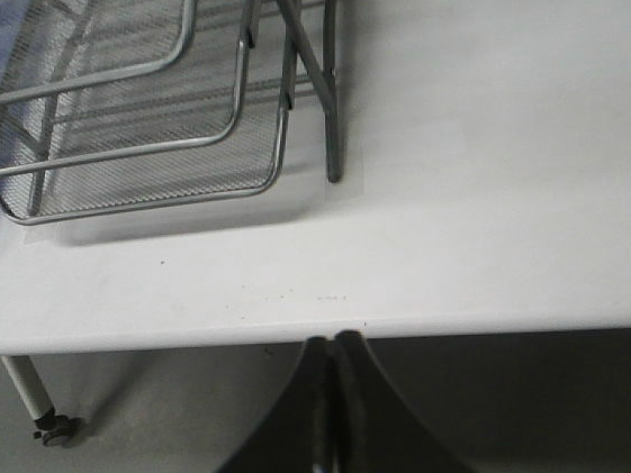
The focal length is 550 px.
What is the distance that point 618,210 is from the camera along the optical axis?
338 mm

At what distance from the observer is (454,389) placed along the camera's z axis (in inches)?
41.30

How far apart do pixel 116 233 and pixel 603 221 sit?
1.220 ft

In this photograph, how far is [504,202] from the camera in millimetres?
365

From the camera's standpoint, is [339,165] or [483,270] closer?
[483,270]

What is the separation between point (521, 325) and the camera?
336 mm

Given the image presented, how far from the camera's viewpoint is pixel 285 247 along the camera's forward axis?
1.346ft

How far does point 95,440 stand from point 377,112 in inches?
47.50

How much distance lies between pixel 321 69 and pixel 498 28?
0.14 metres

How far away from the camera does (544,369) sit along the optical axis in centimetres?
100.5

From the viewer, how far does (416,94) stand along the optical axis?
0.42 m

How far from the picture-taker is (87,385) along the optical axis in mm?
1396

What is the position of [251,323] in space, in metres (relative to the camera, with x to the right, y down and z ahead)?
(-0.045, 0.061, 0.396)

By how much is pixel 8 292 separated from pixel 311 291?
0.28 metres

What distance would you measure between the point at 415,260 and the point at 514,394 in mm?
752

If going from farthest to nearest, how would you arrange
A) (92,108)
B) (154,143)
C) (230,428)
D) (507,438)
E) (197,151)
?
(230,428) > (507,438) > (92,108) > (197,151) > (154,143)

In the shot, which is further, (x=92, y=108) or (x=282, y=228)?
(x=92, y=108)

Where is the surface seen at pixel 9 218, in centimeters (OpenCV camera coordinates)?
(-24.5, -1.5, 45.4)

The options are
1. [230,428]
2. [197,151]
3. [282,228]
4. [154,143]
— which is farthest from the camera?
[230,428]

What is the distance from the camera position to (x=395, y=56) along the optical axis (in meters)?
0.45

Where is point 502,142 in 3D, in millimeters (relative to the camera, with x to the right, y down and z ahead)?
(130, -66, 383)

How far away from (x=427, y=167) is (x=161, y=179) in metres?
0.22

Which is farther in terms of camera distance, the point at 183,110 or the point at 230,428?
the point at 230,428
